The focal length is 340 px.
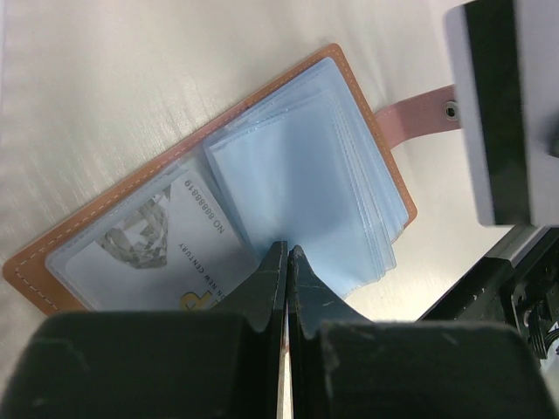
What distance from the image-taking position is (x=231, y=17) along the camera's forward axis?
0.440 feet

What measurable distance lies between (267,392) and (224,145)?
0.301 ft

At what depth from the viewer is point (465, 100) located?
0.356ft

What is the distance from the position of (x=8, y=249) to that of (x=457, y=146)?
0.231m

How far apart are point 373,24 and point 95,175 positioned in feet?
0.486

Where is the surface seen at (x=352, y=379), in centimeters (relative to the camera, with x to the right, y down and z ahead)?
(0.6, 1.5, 3.0)

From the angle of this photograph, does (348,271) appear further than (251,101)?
Yes

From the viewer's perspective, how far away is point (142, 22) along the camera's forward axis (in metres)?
0.118

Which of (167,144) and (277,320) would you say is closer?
(277,320)

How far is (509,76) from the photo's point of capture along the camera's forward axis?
0.320 feet

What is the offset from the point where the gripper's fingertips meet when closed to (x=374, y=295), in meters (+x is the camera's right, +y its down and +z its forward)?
(0.049, 0.029, 0.041)

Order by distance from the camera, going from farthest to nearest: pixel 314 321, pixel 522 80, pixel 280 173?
pixel 280 173, pixel 522 80, pixel 314 321

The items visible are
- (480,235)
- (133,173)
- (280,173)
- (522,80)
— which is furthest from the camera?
(480,235)

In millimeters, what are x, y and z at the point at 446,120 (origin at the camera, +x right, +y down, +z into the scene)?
(75, -42, 157)

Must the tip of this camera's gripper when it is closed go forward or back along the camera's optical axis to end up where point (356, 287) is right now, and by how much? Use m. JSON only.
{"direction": "forward", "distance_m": 0.021}

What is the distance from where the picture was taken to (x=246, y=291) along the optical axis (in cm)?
9.2

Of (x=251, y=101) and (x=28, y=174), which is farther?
(x=251, y=101)

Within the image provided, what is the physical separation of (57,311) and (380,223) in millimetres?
141

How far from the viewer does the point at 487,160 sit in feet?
0.382

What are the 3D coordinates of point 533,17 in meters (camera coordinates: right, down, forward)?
(0.065, -0.050, 0.088)

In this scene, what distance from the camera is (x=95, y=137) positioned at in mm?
114

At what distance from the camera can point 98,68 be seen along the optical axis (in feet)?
0.369

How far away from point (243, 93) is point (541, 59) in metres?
0.099

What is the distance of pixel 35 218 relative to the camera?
107 mm

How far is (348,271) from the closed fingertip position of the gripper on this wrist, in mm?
37

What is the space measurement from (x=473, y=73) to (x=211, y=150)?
0.299ft

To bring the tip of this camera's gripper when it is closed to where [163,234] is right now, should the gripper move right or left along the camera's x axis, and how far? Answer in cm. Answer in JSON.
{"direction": "left", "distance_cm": 4.3}
